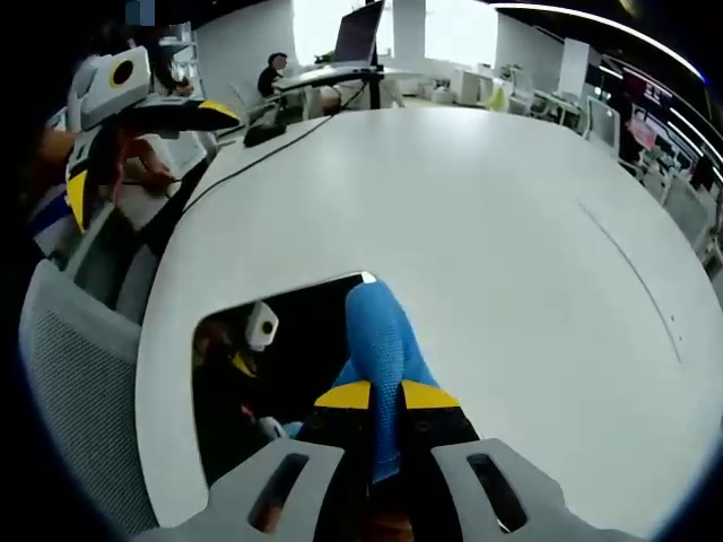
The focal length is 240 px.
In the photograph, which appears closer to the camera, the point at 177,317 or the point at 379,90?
the point at 177,317

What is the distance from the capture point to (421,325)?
0.153 m

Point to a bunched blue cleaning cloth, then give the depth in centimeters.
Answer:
(381,339), 12.0 centimeters

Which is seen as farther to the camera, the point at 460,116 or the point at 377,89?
the point at 377,89

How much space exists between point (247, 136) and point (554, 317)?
23.08 inches

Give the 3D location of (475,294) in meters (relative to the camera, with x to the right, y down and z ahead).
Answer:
(0.073, 0.013, 0.165)

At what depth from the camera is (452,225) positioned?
0.211 m

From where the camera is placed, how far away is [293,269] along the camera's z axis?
0.188 meters

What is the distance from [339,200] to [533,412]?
0.255 metres

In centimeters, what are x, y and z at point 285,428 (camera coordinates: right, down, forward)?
(-5.3, 8.9, 11.1)

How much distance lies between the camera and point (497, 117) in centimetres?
48.4

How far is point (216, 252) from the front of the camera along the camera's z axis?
0.209 metres

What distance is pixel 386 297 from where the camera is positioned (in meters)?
0.138

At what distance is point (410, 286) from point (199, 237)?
25.1 cm

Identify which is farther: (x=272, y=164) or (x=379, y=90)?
(x=379, y=90)

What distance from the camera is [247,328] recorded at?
15.2 cm

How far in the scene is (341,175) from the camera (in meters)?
0.276

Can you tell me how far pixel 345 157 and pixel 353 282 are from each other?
0.734 ft
